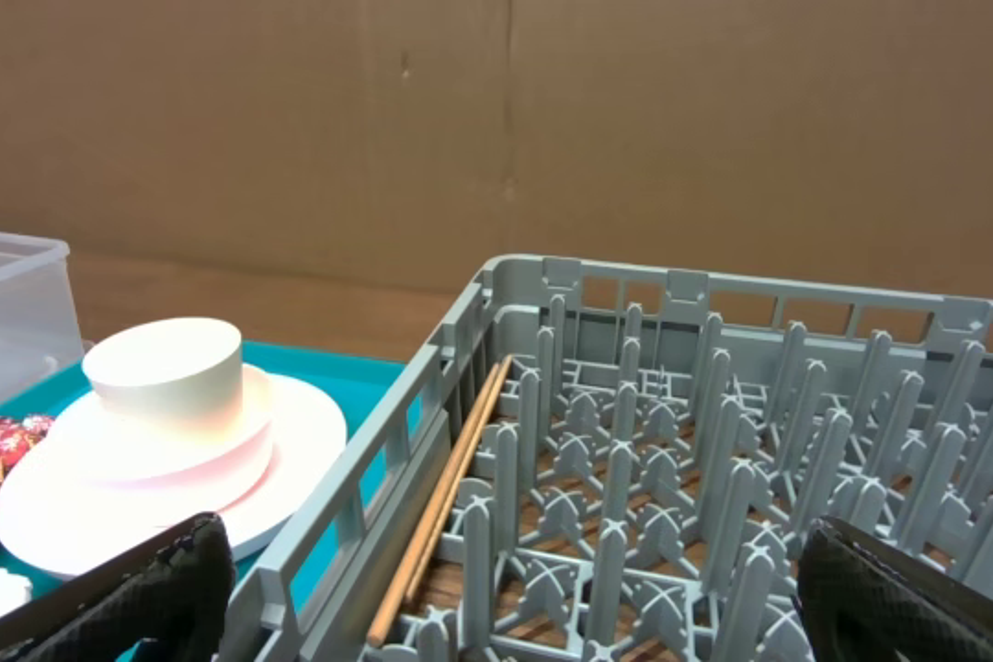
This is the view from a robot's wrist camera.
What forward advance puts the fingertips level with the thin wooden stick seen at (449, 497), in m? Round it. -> Something like 0.18m.
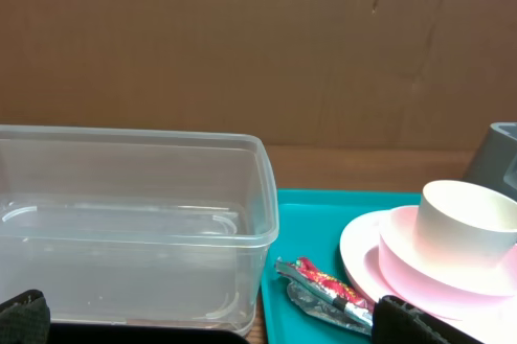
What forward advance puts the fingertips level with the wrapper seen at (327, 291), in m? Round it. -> Something like 0.14m.
